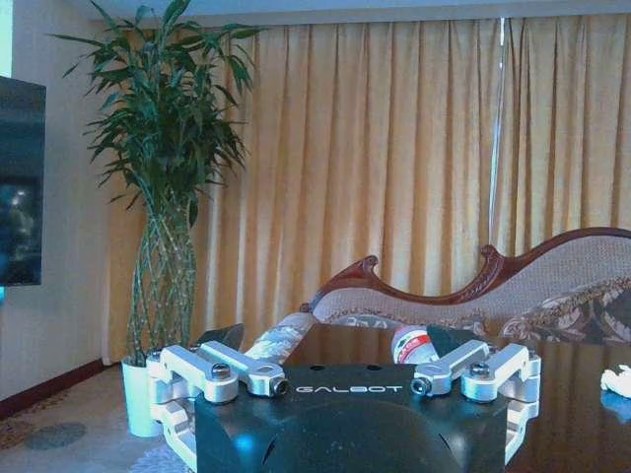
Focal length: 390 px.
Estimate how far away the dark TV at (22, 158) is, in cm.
179.4
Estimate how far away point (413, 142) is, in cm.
239.8
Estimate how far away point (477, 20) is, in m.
2.344
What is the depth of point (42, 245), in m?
2.140
